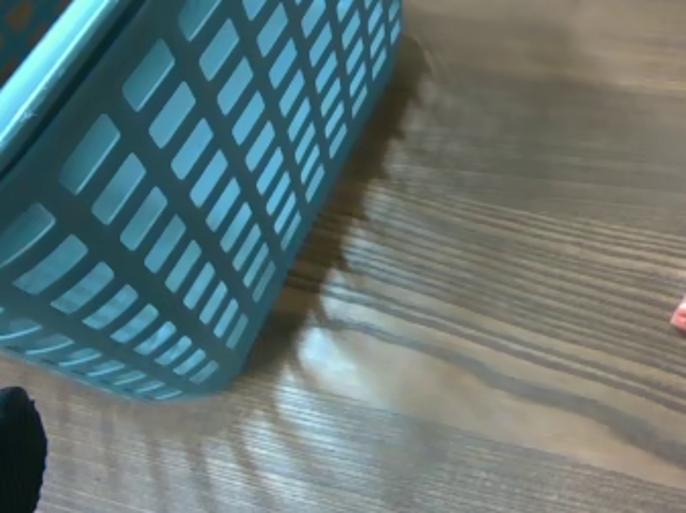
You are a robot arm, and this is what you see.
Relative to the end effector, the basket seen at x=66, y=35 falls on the left.
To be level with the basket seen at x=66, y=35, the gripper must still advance 11cm.
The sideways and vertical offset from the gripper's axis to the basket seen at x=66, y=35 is 9cm left and 3cm up.
